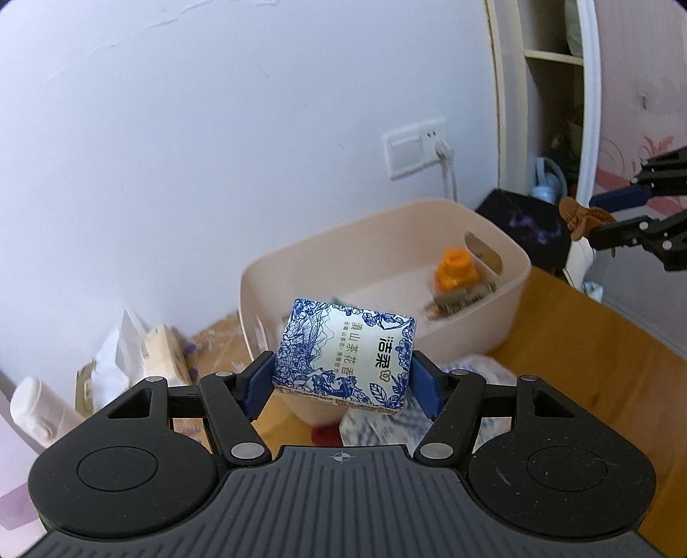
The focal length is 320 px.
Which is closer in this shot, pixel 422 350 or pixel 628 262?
pixel 422 350

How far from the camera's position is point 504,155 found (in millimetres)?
690

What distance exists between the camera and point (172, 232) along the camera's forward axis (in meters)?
0.365

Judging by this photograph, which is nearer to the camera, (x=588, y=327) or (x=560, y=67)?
(x=588, y=327)

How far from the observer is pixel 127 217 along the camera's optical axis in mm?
330

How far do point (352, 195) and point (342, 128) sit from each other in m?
0.113

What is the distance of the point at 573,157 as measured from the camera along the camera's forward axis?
769 mm

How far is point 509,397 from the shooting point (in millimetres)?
89

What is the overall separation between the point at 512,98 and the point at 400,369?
77.6cm

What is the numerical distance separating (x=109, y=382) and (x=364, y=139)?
500 millimetres

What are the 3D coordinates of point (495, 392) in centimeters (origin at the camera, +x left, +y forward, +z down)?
(-4.5, 9.1, 3.4)

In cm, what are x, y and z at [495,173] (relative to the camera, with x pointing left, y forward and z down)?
(-35.8, 71.6, -28.2)

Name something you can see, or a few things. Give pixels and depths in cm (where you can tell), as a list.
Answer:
- orange-capped bottle (455, 268): 34.9 cm
- white bottle (34, 407)
- blue-and-white tissue pack (343, 354): 13.2 cm
- beige bin (511, 292): 26.5 cm

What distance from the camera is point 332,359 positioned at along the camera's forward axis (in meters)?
0.132

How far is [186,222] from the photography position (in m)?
0.367

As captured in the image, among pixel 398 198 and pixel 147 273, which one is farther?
pixel 398 198

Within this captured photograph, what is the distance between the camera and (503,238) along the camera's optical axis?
0.321 meters

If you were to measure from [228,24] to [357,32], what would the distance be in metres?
0.196
